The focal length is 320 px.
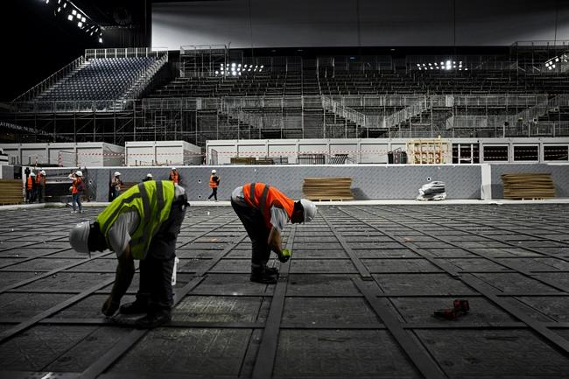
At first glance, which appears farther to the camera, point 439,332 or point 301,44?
point 301,44

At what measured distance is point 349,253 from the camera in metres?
5.48

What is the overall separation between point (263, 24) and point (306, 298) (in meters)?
35.7

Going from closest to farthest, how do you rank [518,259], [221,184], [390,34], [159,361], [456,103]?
[159,361], [518,259], [221,184], [456,103], [390,34]

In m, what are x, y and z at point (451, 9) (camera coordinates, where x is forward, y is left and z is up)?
(32.25, -16.55, 17.90)

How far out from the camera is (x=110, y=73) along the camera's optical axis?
34250mm

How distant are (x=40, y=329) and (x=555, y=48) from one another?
44.5 metres

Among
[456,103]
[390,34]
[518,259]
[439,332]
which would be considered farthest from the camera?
[390,34]

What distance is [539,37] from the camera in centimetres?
3262

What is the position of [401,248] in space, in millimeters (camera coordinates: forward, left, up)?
(5887, -2117, -1063)

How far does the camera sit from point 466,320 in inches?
111

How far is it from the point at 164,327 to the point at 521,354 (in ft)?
8.86

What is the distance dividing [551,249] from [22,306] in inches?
303

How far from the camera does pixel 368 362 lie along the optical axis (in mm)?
2168

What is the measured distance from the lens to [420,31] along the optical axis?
33.1 metres

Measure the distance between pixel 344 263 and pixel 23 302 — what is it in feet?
12.7

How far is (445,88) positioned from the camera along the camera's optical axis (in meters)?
29.3

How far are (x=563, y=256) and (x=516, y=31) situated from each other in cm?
3728

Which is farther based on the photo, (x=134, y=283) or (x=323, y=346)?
(x=134, y=283)

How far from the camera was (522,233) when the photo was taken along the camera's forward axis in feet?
23.9

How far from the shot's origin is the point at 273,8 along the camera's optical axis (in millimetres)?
33375

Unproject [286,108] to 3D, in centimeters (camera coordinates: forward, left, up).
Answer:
(2553, -17, 633)

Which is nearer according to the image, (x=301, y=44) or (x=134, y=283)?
(x=134, y=283)
